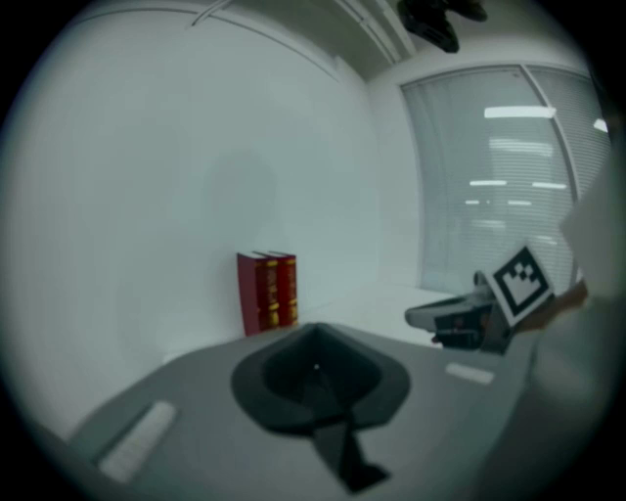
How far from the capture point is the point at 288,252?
0.519m

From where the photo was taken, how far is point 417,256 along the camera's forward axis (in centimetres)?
84.5

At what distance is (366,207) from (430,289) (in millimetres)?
669

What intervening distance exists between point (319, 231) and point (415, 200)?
28.18 inches

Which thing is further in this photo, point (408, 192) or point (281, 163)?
point (408, 192)

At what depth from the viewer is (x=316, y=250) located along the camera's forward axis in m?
0.609

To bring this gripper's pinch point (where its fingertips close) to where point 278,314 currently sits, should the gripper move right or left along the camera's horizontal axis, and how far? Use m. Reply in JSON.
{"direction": "left", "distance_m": 0.088}

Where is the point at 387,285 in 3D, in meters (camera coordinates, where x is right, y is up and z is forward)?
(0.500, -0.234, 0.928)

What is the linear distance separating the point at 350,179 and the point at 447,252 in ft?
2.386

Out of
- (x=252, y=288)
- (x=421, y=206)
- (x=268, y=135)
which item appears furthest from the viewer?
(x=421, y=206)

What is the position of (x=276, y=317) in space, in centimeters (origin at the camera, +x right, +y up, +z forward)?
(-8.3, -14.8, 30.5)

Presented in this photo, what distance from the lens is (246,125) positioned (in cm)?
37.0

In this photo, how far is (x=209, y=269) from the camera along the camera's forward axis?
0.350 metres

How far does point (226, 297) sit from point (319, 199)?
49.9 centimetres

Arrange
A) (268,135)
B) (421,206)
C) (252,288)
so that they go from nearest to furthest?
(252,288) < (268,135) < (421,206)

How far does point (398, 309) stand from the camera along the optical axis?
58.2 cm

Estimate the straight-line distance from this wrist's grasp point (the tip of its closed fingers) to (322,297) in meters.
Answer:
0.570

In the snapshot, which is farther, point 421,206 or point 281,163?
point 421,206

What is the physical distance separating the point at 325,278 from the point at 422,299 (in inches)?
21.13

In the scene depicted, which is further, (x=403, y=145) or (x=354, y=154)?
(x=403, y=145)

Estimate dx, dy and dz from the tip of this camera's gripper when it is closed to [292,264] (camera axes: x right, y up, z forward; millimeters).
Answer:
(-56, 22, 223)

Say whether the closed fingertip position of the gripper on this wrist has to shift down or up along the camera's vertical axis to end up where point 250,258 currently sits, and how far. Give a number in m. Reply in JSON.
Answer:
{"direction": "up", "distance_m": 0.037}

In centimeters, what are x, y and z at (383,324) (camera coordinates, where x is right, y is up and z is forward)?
(25.8, -27.2, 48.3)

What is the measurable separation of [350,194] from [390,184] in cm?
43.0

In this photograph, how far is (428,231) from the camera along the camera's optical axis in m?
0.789

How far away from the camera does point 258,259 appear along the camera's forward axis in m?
0.279

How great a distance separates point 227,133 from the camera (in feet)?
1.107
